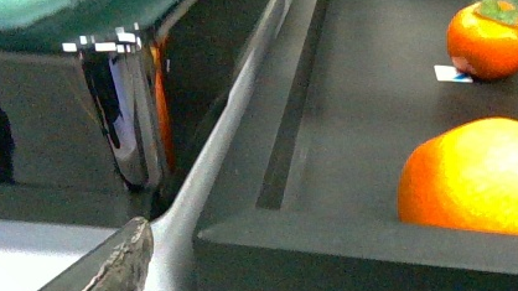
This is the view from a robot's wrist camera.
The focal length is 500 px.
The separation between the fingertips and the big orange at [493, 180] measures 13.8 cm.
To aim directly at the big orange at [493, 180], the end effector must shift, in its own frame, down.
